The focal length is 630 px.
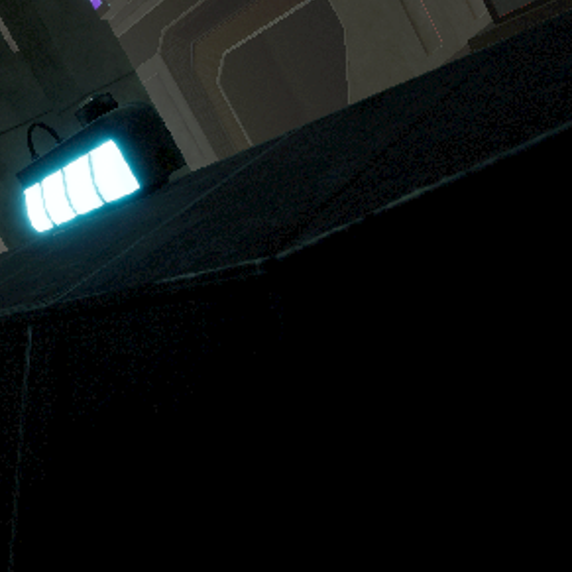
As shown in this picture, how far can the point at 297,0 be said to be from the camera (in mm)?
16162

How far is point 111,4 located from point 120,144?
20300mm

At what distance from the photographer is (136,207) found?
8.55ft

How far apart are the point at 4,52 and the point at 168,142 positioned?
3.82 m

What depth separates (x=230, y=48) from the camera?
1827 cm

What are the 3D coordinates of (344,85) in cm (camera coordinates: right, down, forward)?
(160, -556, 1699)

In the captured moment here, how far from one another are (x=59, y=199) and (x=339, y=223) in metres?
2.55

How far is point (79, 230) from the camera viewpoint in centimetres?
295

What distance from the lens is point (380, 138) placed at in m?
1.36

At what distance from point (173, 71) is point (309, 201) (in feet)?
68.0

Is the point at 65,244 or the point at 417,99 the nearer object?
the point at 417,99

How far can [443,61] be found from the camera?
16.8m

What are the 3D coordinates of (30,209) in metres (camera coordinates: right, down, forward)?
(-1.46, -0.43, 3.41)

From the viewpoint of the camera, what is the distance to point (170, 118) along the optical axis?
70.6ft

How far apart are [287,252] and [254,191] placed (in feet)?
2.03

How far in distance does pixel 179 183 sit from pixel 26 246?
5.60ft

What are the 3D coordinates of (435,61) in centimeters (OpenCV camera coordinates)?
(392, -598, 1649)

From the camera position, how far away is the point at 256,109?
756 inches

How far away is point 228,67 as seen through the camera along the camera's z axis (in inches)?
742
